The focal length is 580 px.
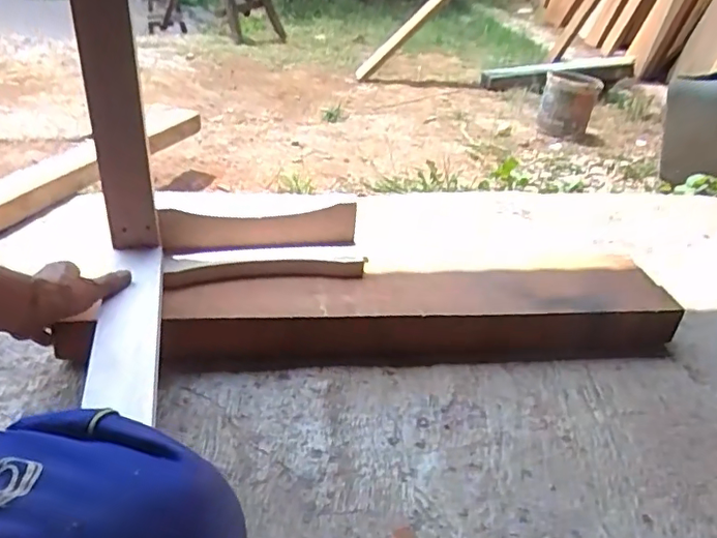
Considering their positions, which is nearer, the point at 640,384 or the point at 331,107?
the point at 640,384

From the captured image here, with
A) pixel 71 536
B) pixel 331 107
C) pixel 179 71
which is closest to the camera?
pixel 71 536

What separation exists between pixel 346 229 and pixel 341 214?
0.02m

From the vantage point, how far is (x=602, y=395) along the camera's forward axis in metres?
0.75

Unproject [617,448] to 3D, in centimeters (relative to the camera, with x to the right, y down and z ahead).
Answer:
(30.2, 21.0, 68.2)

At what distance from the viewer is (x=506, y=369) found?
2.579ft

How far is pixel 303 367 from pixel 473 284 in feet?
0.85

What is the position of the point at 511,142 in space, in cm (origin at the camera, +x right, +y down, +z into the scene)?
(52.4, -43.4, 200.2)

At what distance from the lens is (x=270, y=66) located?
8.758ft

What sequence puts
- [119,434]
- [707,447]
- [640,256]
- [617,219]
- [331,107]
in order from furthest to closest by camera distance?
[331,107], [617,219], [640,256], [707,447], [119,434]

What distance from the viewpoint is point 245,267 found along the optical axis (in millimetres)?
801

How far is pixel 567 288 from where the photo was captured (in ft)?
2.76

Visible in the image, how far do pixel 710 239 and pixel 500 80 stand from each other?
1.62m

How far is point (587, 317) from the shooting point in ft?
2.63

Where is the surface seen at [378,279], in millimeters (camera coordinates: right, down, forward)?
(27, 15, 810)

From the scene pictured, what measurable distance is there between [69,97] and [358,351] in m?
1.86

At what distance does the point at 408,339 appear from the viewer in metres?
0.78

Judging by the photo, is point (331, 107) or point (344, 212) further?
point (331, 107)

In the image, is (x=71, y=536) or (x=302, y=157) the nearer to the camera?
(x=71, y=536)

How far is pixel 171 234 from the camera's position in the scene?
811mm

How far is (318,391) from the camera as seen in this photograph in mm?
722

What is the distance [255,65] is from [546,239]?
1861 mm

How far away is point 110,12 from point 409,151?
1270mm
